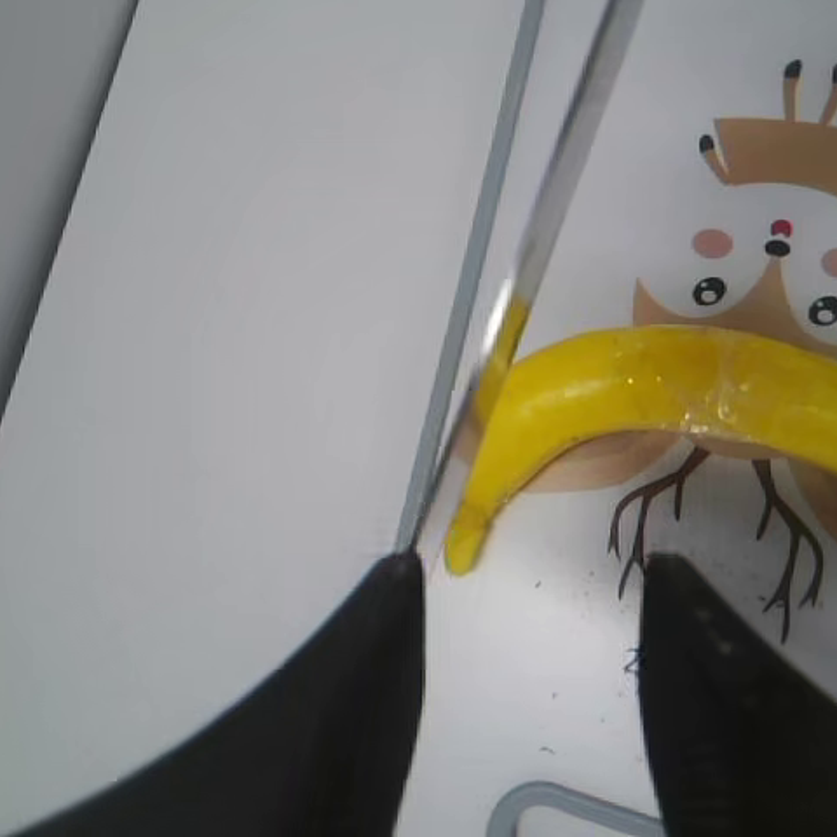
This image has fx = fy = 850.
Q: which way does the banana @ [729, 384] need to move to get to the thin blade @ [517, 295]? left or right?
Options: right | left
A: left
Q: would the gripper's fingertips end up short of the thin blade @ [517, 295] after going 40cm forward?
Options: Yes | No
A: No
